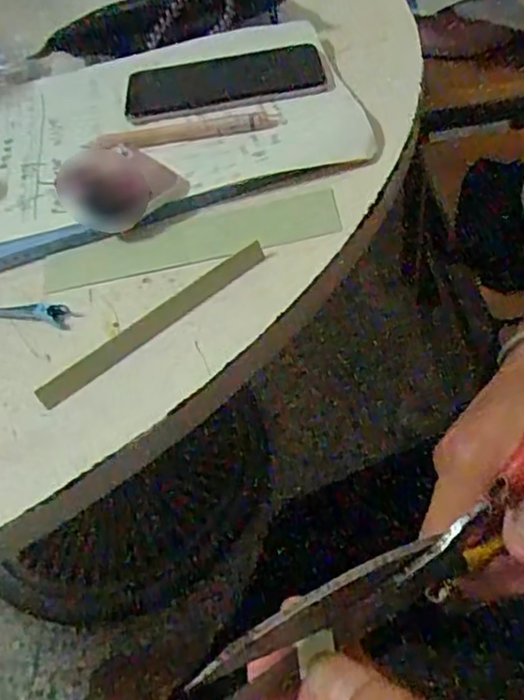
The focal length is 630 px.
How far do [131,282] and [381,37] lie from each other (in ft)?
1.159

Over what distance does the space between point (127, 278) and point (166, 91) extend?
220mm

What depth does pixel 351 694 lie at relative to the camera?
0.189 metres

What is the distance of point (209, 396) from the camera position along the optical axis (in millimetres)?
338

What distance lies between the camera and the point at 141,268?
0.395 m

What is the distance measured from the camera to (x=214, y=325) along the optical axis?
354 millimetres

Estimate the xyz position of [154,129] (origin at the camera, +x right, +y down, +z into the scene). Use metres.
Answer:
(-0.080, -0.165, 0.463)

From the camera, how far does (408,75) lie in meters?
0.567

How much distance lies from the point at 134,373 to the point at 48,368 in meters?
0.051

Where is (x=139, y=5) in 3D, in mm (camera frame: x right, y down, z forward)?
(-112, -314, 556)

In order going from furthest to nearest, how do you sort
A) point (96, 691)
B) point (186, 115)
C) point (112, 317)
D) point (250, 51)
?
point (96, 691)
point (250, 51)
point (186, 115)
point (112, 317)

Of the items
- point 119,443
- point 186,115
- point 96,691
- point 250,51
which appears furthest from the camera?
point 96,691

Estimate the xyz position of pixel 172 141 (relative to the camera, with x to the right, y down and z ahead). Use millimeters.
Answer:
(-65, -152, 451)

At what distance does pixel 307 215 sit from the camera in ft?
1.305

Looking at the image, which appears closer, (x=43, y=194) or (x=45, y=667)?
(x=43, y=194)

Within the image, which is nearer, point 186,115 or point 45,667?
point 186,115

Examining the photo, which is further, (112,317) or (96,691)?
(96,691)

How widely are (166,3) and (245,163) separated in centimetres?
22.8

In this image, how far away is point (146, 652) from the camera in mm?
931

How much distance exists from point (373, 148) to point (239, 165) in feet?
0.306

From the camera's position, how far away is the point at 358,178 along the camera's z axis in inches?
16.30

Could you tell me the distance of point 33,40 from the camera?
0.661m

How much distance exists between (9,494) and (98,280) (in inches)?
5.51
